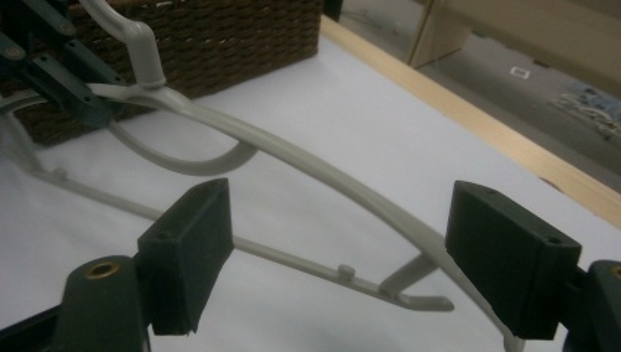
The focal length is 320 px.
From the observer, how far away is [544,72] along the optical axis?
192.5 cm

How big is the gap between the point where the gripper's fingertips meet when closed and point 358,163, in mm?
243

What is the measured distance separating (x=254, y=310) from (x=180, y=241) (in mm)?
192

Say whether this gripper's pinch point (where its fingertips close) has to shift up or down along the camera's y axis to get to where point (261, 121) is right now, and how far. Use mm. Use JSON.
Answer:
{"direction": "up", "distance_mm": 72}

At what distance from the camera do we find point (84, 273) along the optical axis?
0.062 m

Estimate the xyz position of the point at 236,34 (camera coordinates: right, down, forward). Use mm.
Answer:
(-87, -169, 379)

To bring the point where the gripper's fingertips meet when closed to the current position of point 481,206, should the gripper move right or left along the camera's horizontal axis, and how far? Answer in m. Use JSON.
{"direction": "right", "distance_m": 0.038}

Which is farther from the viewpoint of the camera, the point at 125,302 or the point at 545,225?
the point at 545,225

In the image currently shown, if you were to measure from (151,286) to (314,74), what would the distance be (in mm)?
430

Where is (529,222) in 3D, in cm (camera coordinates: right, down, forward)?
(5.3, 1.1, 7.6)

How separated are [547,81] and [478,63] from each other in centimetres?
39.8

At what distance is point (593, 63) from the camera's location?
1194 mm

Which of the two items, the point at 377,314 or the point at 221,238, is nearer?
the point at 221,238

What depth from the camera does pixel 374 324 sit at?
24.0 cm

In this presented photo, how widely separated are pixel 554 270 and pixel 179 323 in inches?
3.25

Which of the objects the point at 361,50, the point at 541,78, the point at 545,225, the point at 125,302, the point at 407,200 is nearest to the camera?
the point at 125,302

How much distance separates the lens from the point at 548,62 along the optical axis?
131.0 cm

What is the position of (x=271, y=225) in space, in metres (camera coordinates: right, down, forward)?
(-0.034, 0.044, 0.288)

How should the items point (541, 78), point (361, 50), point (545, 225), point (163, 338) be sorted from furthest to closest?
point (541, 78) → point (361, 50) → point (163, 338) → point (545, 225)

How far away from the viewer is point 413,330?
0.239 m

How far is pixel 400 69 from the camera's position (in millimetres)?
531

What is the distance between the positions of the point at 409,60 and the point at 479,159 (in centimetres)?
154.3

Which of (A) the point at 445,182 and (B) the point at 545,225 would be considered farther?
(A) the point at 445,182

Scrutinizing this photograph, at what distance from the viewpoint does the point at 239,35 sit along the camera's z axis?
1.257 feet

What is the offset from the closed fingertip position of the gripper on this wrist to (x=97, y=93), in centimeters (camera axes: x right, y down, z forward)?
(-12.9, -5.3, 6.6)

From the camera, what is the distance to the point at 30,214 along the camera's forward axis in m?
0.268

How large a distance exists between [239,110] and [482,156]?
0.298 m
